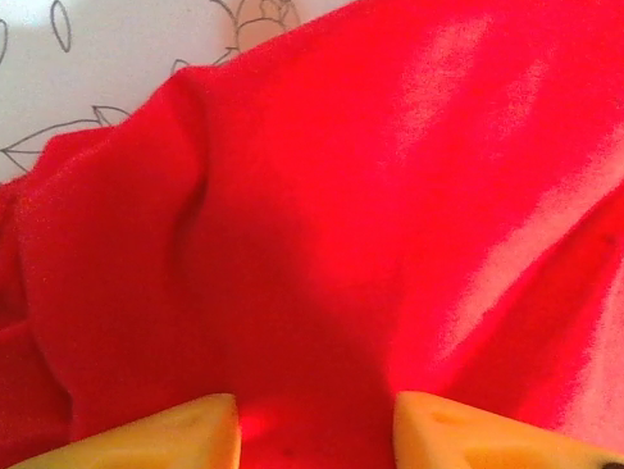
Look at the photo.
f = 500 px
At what distance from the camera does the spot at (168,89) appear (centimeters)?
From the lens, the spot at (168,89) is about 8.2cm away.
How much distance lies between the spot at (322,297) and the spot at (58,91), point to point (centimeters)?
The actual distance between the spot at (322,297) and the spot at (58,91) is close to 6.1cm.
Say how far the spot at (168,89) is from the spot at (482,454). (in centimeters)
The spot at (482,454) lies at a distance from the spot at (168,89) of about 7.5cm.
Compute the norm of the vector from the spot at (301,282) to the spot at (518,85). (in centimeters)
The actual distance between the spot at (301,282) and the spot at (518,85) is close to 5.8cm.
what is distance of the spot at (322,297) to the camera
(in centimeters)
The spot at (322,297) appears at a camera distance of 8.7cm.
depth from camera for the spot at (482,454)
(in centimeters)
The distance between the camera and the spot at (482,454) comes out to 7.2cm.
